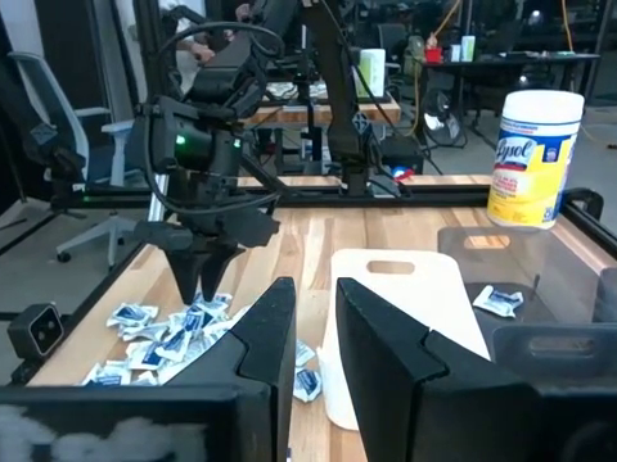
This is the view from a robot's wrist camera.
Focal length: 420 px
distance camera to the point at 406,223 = 74.2 centimeters.
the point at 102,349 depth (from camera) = 45.8 centimeters.
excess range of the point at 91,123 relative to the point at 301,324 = 176.2 centimeters.
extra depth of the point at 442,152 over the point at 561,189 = 303.6 centimeters.
